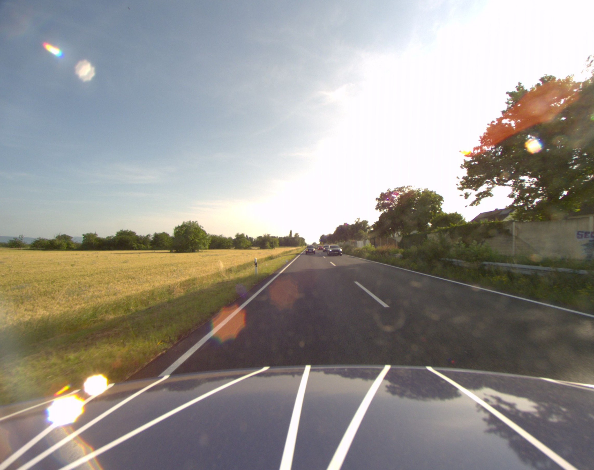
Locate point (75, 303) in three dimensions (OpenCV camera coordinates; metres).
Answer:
(-8.48, 2.66, 9.34)

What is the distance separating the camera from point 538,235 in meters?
18.9

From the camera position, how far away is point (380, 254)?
22.2 meters

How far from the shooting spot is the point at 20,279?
15.4 m

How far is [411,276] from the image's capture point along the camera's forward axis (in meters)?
11.3

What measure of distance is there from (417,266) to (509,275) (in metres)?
5.62

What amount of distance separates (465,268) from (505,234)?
17945mm

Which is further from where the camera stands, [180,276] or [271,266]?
[271,266]

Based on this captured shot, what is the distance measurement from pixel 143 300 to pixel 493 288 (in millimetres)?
13071

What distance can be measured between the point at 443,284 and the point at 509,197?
19.1m

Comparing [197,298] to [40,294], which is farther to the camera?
[40,294]

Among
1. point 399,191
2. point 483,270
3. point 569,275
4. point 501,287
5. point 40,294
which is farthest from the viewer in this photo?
point 399,191

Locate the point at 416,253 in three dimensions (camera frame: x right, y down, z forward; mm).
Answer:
(7485, 1168, 14242)

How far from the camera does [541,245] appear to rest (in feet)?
61.2

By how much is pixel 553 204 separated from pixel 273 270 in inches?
1018

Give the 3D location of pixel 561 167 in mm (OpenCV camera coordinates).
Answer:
(21671, -5436, 18480)

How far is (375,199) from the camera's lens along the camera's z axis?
5934 cm

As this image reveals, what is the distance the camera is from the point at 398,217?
53609 millimetres

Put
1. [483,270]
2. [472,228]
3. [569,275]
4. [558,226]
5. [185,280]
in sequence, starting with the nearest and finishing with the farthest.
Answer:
[569,275] → [483,270] → [185,280] → [558,226] → [472,228]

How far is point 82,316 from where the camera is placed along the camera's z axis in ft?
24.4

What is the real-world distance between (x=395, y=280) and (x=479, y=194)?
2209cm

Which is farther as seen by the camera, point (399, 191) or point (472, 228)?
point (399, 191)

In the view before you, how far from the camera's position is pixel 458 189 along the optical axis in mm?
27802
